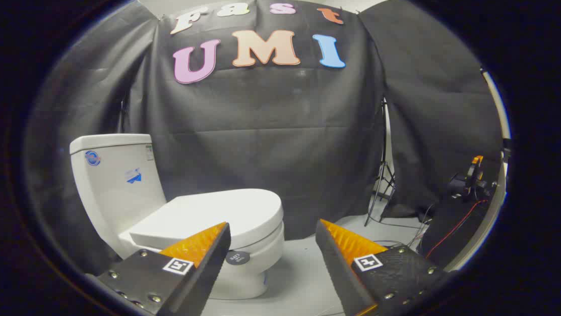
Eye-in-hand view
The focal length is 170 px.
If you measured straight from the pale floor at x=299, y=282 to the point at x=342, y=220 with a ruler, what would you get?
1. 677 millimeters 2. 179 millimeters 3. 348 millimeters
1

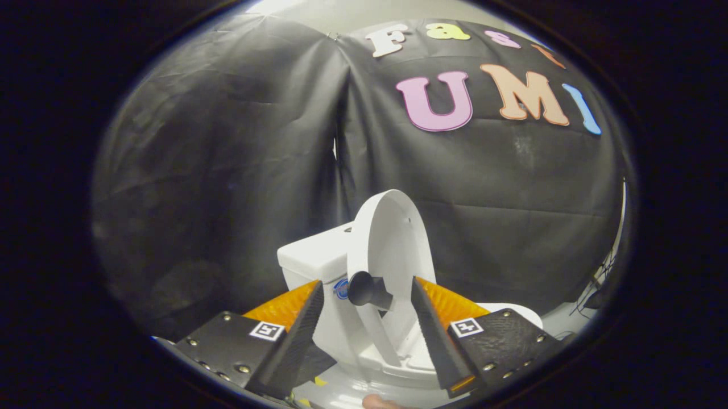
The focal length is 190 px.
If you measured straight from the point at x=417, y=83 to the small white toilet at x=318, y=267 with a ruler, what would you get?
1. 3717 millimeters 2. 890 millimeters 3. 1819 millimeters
2

